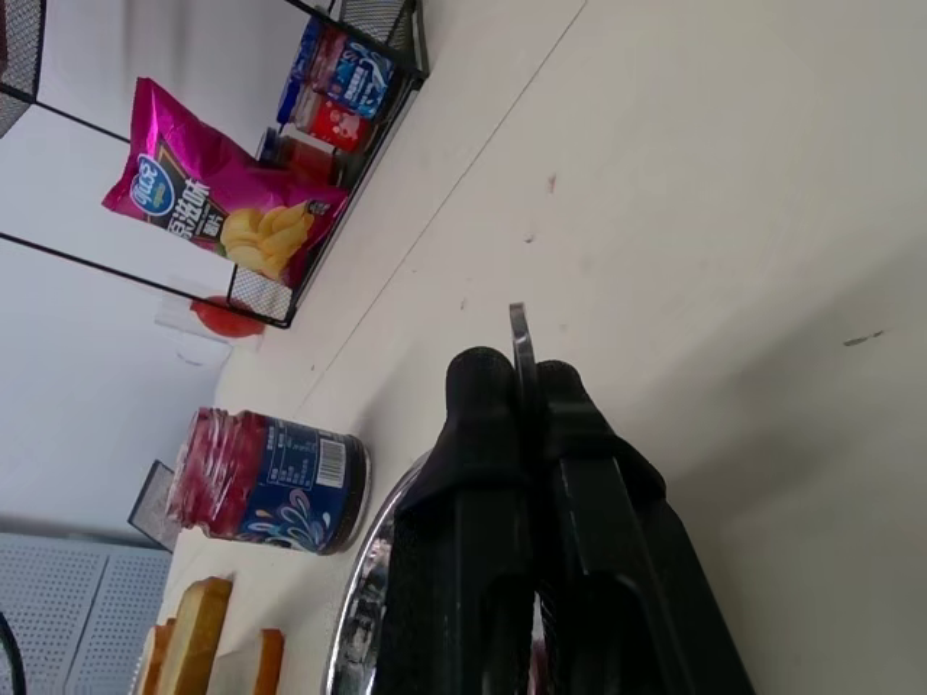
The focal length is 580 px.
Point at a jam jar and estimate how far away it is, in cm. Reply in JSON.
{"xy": [258, 478], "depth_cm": 24.8}
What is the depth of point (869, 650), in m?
0.083
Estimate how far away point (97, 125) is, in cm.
64.3
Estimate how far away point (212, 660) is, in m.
0.436
